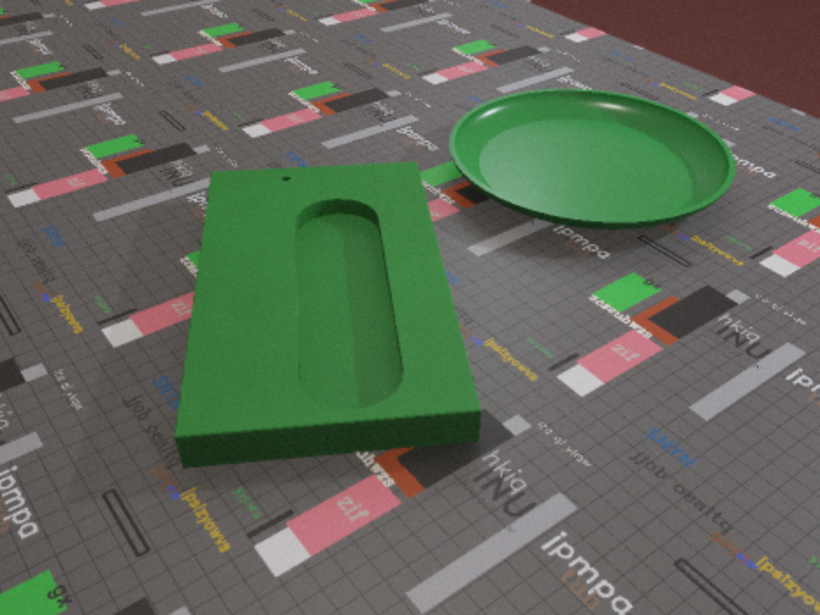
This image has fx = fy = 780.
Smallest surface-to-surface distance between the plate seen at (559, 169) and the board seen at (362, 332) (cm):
2.2
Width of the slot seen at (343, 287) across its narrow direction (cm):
4.4
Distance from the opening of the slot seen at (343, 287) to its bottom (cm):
0.9
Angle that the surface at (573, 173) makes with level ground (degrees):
0
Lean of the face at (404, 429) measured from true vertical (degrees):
0
